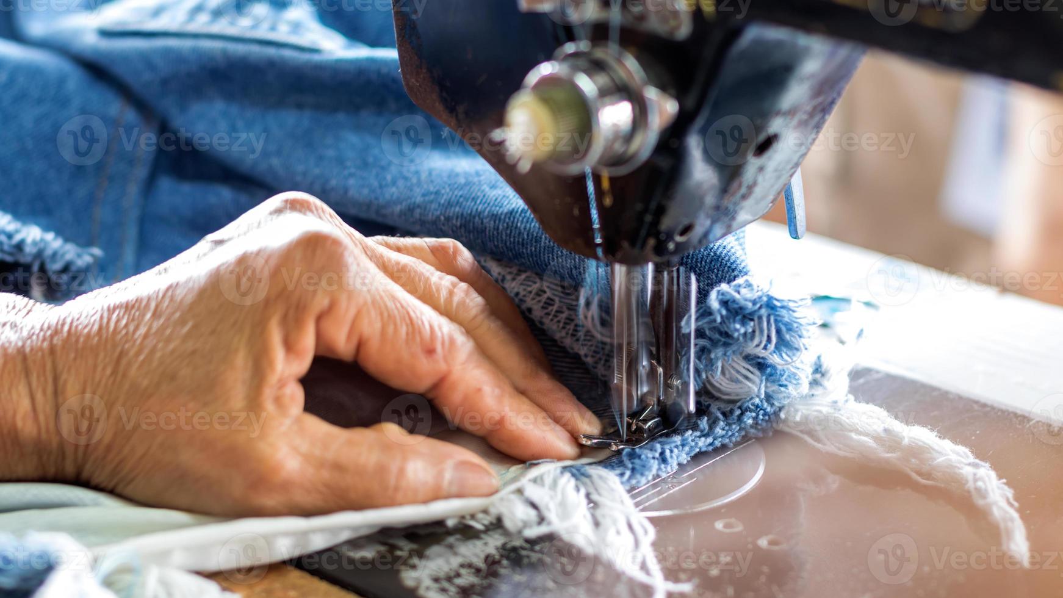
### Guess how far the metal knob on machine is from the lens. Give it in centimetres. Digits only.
35.4

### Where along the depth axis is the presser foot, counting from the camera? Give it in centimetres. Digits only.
42.9

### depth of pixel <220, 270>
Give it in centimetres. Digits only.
39.6

